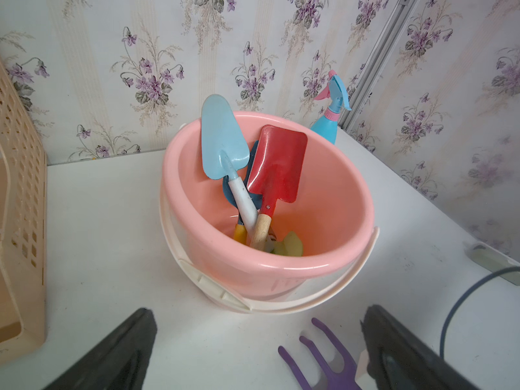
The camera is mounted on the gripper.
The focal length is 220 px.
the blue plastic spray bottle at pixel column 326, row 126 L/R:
right
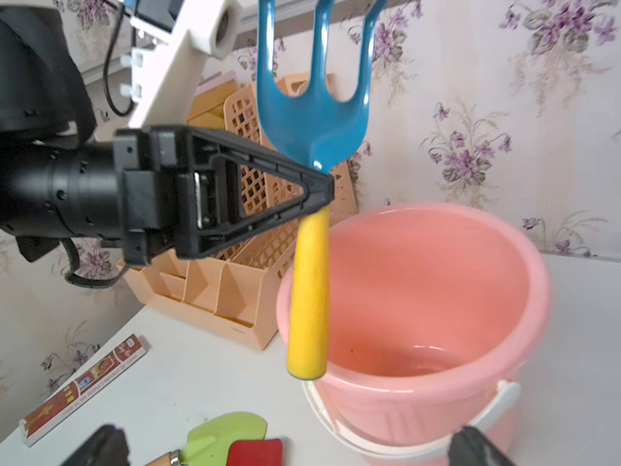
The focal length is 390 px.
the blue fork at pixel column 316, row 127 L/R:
right
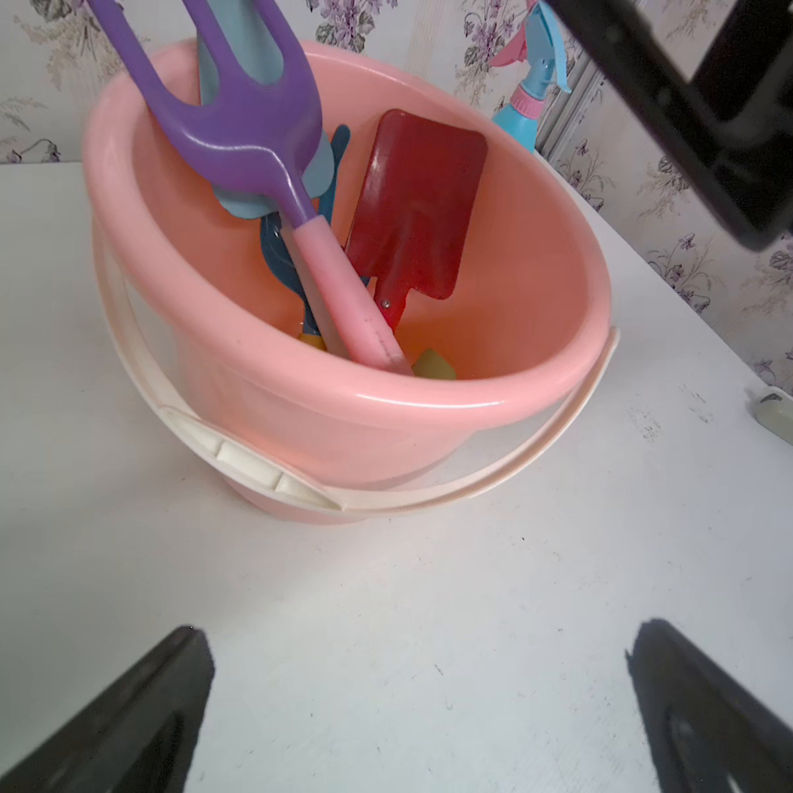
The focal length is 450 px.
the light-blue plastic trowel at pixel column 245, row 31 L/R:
left
